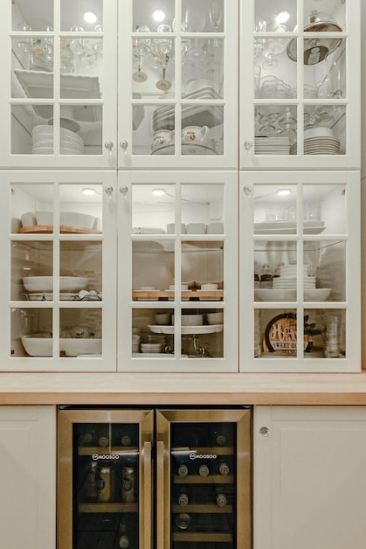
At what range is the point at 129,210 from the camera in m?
1.79

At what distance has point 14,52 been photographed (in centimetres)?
182

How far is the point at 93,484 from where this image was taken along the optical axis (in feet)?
4.70

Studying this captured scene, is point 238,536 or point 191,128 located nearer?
point 238,536

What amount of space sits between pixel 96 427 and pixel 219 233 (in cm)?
85

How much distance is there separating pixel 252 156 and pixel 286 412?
956 millimetres

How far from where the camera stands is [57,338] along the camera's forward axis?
178 centimetres

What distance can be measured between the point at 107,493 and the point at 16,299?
0.81 meters

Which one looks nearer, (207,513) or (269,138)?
(207,513)

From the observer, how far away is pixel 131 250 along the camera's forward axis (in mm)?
1787

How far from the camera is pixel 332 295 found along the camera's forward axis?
5.99 feet

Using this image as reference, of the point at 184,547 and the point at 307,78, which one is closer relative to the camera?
the point at 184,547

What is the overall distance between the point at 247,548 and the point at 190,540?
0.59ft

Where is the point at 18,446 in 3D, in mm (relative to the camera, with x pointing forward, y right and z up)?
(1390, -506, -529)

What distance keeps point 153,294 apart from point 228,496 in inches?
30.3

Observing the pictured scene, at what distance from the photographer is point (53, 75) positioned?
1822mm

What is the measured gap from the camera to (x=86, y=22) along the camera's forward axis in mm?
1841

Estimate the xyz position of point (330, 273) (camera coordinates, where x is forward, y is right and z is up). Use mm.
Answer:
(1835, 582, 3)

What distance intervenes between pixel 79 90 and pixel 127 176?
0.40 metres

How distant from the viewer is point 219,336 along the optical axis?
180 cm

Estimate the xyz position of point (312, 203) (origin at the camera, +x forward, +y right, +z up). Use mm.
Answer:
(1838, 507, 278)
